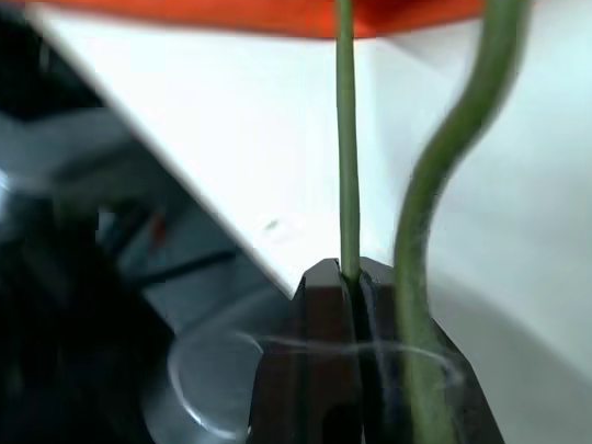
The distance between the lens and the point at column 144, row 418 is 25.9 cm.
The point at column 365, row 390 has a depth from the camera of 6.3 cm.
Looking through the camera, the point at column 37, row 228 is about 32.7 cm away.
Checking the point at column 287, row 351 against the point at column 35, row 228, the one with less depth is the point at column 287, row 351.
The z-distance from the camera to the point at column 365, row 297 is 7.2 cm.
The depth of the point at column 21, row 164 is 32.1 cm.
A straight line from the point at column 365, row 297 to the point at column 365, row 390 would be 1.5 cm long.
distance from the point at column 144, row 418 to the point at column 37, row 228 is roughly 16.9 cm
